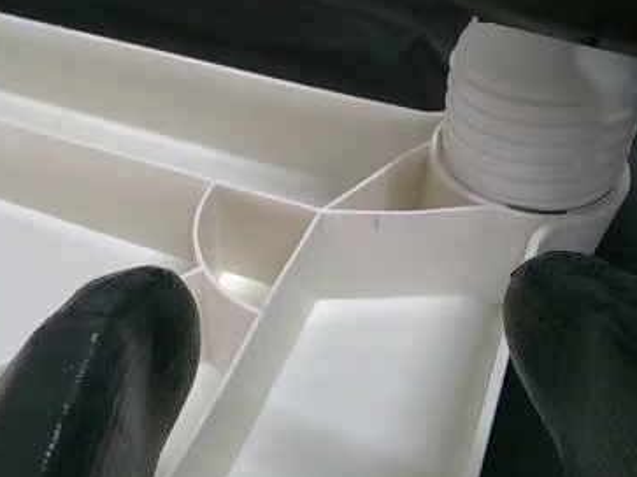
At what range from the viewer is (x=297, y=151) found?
9.62 inches

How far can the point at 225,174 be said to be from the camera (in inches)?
9.83

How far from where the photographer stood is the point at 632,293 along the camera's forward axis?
8.1 centimetres

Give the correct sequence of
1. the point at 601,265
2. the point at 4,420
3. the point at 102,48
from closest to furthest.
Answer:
the point at 4,420
the point at 601,265
the point at 102,48

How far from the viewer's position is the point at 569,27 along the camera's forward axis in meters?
0.13

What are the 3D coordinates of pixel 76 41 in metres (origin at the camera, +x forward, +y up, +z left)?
(0.249, 0.070, 0.087)

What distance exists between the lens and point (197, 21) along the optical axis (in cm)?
34.1

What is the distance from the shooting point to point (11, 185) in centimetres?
22.5

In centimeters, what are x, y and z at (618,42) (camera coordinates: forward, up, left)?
(13.1, 3.6, -5.5)

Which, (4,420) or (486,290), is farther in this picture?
(486,290)

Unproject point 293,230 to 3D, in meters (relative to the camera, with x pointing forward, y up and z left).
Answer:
(0.201, 0.002, 0.007)

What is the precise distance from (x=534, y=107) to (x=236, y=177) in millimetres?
108

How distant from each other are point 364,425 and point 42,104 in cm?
17.6

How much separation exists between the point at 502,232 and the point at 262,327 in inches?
2.86

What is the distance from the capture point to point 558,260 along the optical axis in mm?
96

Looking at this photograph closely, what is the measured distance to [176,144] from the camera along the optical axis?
258 mm

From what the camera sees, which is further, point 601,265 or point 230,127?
point 230,127

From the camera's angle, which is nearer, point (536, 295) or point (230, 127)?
point (536, 295)

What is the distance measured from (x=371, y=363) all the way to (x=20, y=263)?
0.11m

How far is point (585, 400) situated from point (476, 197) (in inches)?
5.04

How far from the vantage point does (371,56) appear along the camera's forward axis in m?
0.33

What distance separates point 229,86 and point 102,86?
5.0 centimetres

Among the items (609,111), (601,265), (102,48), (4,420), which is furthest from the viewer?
(102,48)
